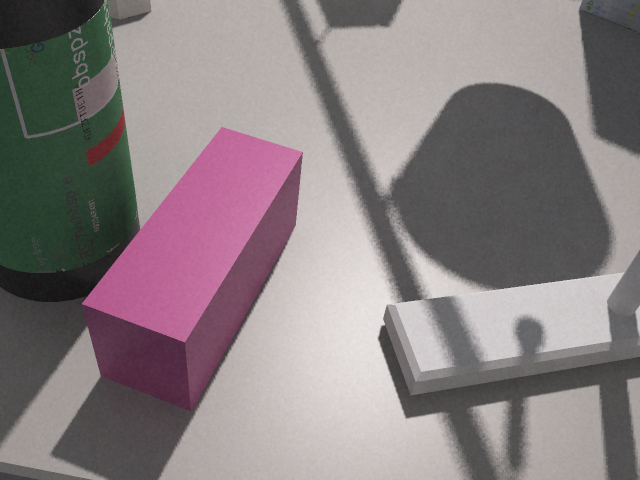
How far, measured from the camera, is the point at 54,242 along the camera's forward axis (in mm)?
207

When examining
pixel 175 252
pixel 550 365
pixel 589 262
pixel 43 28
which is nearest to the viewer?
pixel 43 28

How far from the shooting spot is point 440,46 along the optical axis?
0.36m

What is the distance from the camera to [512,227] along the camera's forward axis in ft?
0.89

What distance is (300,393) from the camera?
0.21 metres

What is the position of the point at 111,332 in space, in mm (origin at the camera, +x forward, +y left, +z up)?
(188, 58, -26)

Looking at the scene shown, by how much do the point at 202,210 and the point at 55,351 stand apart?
64mm

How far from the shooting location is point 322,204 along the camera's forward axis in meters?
0.27

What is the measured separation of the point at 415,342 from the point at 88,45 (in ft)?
0.42

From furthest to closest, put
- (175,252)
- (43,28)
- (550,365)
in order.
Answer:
1. (550,365)
2. (175,252)
3. (43,28)

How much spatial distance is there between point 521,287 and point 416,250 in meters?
0.04

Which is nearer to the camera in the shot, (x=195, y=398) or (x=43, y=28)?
(x=43, y=28)

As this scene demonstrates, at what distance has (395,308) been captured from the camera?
0.22 m

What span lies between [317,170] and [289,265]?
0.05 metres

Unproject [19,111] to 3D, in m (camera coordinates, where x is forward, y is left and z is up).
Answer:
(0.172, 0.076, 0.032)

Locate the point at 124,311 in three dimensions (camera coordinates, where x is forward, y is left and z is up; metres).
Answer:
(0.183, 0.053, -0.019)

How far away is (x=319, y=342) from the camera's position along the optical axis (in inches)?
8.90

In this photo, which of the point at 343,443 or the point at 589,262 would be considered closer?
the point at 343,443

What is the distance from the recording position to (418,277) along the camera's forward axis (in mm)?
250

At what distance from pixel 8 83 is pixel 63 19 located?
2.1cm

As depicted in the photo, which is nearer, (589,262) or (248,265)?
(248,265)

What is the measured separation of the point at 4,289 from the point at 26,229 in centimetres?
3.8

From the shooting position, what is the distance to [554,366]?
222mm
